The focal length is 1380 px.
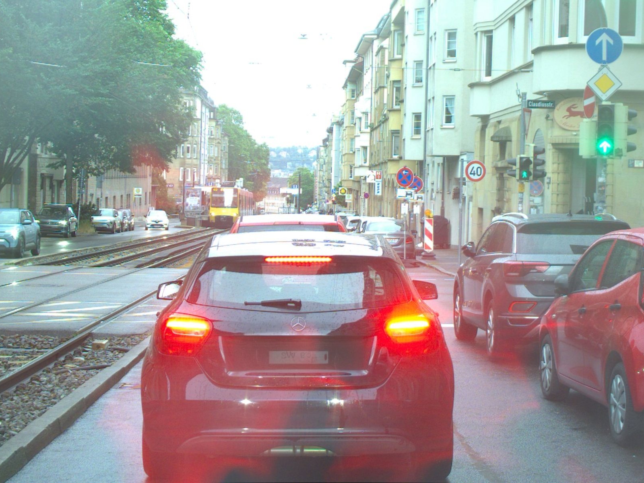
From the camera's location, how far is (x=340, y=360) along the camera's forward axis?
739 centimetres

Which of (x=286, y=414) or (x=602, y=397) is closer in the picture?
(x=286, y=414)

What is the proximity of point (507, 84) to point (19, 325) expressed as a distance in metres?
31.5

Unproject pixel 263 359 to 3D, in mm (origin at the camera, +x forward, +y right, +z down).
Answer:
(7416, -315, 628)

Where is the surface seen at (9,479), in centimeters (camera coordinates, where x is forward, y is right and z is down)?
(773, -175, 133)

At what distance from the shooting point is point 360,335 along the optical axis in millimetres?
7436

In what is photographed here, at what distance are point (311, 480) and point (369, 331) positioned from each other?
85 cm

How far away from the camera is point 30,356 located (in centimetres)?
1571

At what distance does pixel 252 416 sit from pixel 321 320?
0.63 meters

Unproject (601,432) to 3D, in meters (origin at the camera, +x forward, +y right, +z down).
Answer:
(9.21, 1.87, 1.27)

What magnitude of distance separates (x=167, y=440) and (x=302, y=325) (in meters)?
0.96

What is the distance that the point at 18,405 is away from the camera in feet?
37.7

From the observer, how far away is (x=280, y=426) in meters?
7.36

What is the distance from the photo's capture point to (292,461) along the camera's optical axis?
292 inches

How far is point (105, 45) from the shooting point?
2308 inches

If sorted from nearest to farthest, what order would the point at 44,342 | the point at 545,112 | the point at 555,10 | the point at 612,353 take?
the point at 612,353
the point at 44,342
the point at 555,10
the point at 545,112

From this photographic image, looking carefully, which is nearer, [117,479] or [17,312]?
[117,479]

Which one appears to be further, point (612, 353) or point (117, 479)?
point (612, 353)

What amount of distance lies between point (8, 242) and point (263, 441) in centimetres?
3673

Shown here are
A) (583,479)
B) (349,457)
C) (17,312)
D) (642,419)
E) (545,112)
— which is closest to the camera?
(349,457)

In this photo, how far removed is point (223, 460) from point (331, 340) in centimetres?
85

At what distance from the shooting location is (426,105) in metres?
72.5

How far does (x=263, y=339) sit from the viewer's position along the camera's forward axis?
739cm
